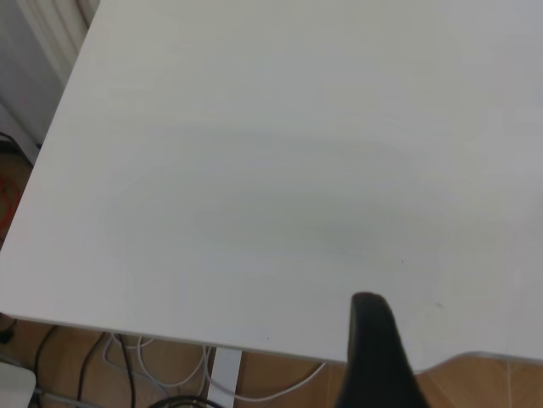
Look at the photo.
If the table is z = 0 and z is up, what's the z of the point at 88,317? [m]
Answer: Its height is 0.000 metres.
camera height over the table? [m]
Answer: The camera is at 0.460 metres.
